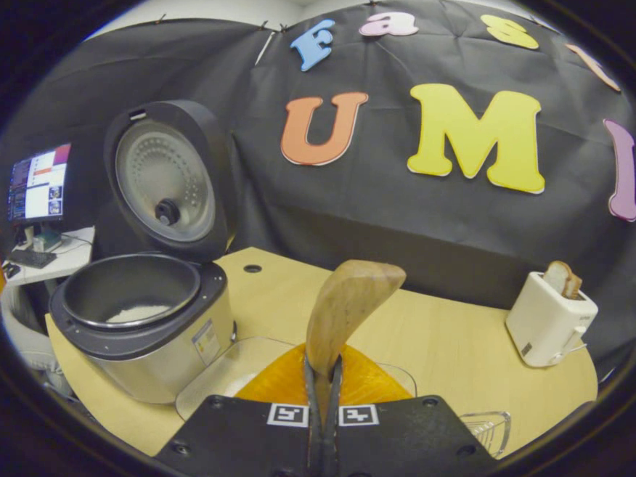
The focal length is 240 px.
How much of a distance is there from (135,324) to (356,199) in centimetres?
62.3

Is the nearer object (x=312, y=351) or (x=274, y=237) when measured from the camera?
(x=312, y=351)

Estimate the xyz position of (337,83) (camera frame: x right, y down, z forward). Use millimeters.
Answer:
(68, -631, 683)

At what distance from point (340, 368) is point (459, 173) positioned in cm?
56.2

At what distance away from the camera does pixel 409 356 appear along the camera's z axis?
33.5 cm

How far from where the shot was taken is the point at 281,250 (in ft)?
3.000

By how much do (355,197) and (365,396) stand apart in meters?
0.637

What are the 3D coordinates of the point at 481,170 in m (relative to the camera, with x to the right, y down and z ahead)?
(0.378, -0.189, 0.441)

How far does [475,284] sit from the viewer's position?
503 mm

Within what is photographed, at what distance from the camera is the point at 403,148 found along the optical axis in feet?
1.873

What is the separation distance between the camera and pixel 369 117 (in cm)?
62.7

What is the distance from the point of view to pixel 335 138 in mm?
703

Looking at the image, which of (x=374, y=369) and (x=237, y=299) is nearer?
(x=374, y=369)

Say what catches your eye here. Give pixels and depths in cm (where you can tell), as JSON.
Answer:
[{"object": "white toaster", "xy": [549, 321]}, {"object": "wooden spoon", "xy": [347, 300], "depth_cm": 9.9}, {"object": "clear holder", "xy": [487, 429]}, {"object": "open rice cooker", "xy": [149, 336], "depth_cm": 15.2}, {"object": "clear glass bowl", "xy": [215, 383]}]

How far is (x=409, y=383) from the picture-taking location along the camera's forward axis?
26.9 cm

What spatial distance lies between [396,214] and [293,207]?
1.178 ft

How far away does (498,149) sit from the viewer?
1.306ft

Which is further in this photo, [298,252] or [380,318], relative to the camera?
[298,252]
